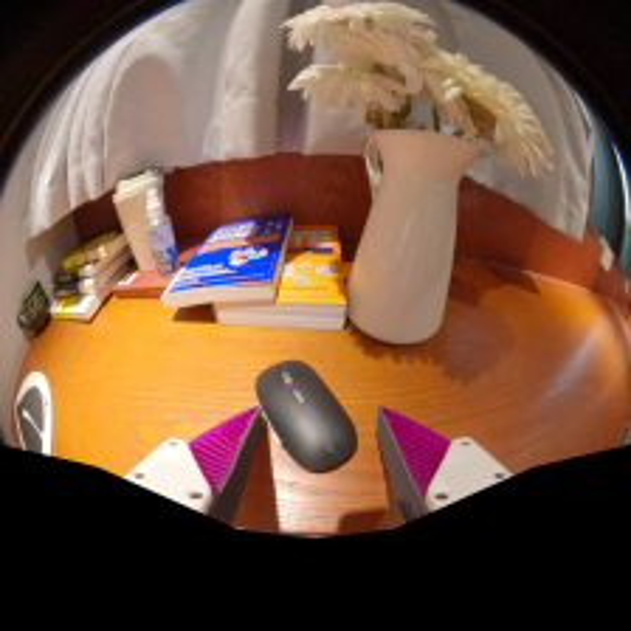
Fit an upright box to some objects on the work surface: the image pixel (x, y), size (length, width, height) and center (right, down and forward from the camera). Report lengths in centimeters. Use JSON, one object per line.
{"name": "black computer mouse", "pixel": [302, 412], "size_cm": [9.9, 5.6, 2.9], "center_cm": [-0.9, 8.3, 18.8]}

